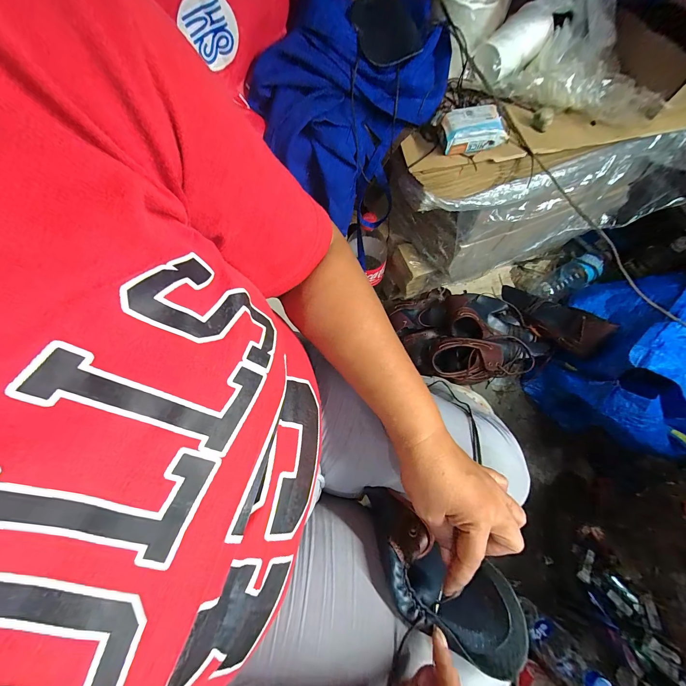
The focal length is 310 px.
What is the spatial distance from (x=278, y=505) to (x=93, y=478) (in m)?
0.118

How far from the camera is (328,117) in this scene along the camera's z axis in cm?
38.8

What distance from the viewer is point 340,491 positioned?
0.350 meters

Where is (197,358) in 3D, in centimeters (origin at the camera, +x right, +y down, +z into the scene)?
(-7.0, 0.7, 14.7)

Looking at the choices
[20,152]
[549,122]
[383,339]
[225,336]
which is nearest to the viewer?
[20,152]

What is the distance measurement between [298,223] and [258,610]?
26.7 centimetres

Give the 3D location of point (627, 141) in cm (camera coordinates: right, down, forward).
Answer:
(41.2, -29.2, 44.4)

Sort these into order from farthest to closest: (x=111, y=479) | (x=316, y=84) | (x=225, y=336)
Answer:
1. (x=316, y=84)
2. (x=225, y=336)
3. (x=111, y=479)

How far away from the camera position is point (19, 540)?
0.106 metres

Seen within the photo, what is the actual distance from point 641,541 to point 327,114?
28.89 inches

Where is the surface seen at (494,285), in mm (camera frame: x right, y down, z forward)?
(424, -161, 856)

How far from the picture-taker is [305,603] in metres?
0.266

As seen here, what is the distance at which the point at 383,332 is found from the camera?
0.892ft

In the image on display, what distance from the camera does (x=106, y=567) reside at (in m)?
0.119

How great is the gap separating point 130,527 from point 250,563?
0.093 metres

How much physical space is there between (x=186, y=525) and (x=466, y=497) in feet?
0.659

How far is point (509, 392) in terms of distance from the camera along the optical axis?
0.774m

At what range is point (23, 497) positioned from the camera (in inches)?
4.20

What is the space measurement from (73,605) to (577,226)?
80.7cm

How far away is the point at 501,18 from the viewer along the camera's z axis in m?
0.431

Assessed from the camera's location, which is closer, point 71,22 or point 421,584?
point 71,22

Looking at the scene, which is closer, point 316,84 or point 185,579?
point 185,579

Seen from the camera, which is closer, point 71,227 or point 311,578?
point 71,227
